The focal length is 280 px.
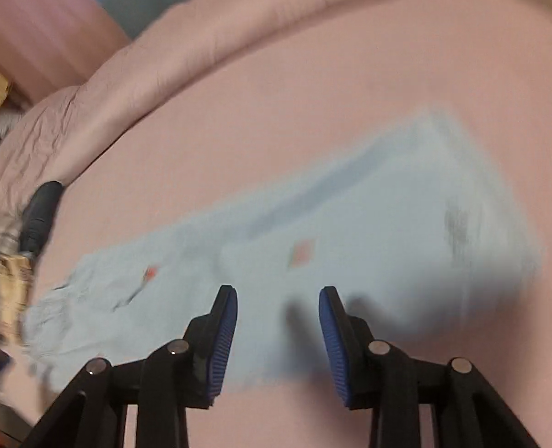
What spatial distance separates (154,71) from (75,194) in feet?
1.217

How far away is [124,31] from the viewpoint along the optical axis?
97.4 centimetres

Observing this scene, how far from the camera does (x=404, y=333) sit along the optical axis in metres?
0.149

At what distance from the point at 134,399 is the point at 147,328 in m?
0.215

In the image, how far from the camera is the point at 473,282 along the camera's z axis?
0.141 metres

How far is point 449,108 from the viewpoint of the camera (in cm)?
20.4

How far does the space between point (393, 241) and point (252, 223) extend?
124 millimetres

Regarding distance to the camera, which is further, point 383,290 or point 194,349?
point 383,290

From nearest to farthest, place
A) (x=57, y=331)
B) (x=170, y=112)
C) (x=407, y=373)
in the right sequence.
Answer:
(x=407, y=373) → (x=57, y=331) → (x=170, y=112)

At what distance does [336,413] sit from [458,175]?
18.7 centimetres

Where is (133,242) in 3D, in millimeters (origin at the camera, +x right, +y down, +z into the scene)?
(-185, 25, 332)

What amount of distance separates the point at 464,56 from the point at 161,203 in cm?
41.7

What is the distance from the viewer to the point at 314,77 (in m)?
0.323

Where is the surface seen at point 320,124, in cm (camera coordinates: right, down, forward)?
(4.5, -10.1, 27.0)

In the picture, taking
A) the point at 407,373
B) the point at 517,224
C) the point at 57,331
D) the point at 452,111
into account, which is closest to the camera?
the point at 407,373

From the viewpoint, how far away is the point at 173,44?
563 mm

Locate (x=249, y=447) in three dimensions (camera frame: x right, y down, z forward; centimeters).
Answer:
(-1.9, 15.8, 15.1)

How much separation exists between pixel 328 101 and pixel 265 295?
0.703ft

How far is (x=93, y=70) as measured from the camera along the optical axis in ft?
3.539

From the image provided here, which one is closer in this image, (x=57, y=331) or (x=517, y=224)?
(x=517, y=224)

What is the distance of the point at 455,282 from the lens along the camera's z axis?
0.148 meters

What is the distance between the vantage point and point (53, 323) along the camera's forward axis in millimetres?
355

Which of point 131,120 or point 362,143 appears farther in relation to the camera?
point 131,120
